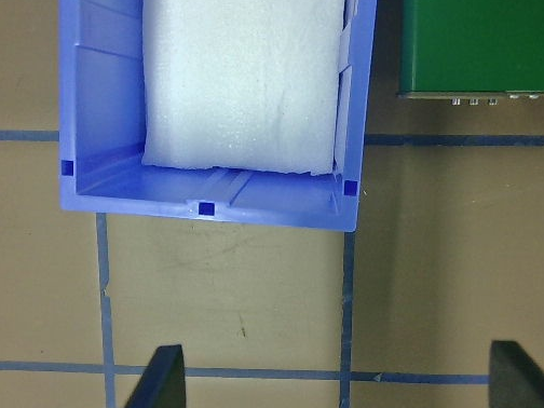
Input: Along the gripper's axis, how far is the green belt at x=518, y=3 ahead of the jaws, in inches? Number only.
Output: 9
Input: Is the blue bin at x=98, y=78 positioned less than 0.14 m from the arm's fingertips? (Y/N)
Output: N
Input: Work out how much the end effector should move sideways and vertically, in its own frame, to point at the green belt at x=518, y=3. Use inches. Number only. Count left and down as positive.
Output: -6, -6
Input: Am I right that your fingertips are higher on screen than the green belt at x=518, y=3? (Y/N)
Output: N
